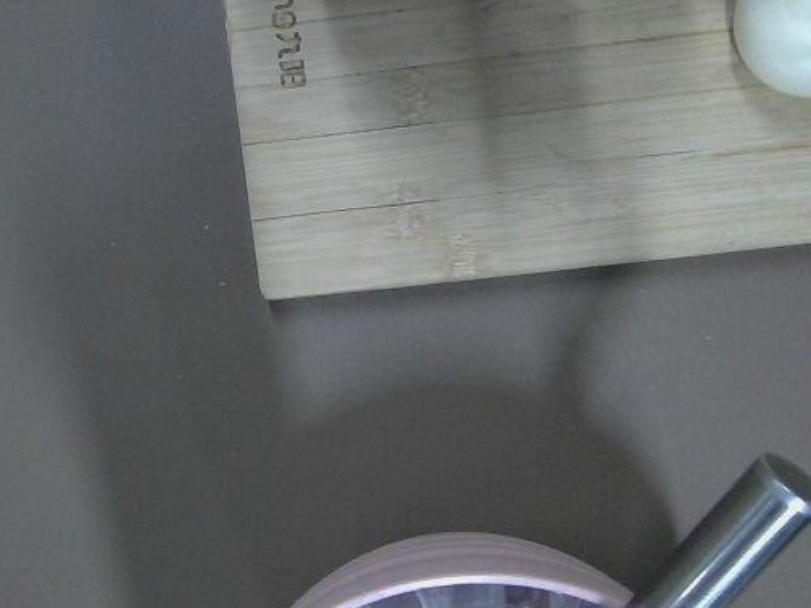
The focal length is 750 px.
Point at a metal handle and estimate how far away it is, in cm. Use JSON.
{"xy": [774, 499], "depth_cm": 19.2}
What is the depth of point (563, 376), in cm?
32.3
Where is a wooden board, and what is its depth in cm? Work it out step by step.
Pixel: (540, 108)
Edge pixels: (236, 88), (765, 88)
Size in pixels = 765 - 236 = 529 px
Real size ~ 20.7 cm
Depth = focal length * real size / size in pixels = 750 * 20.7 / 529 = 29.3 cm
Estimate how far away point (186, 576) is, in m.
0.342
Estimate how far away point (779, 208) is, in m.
0.295
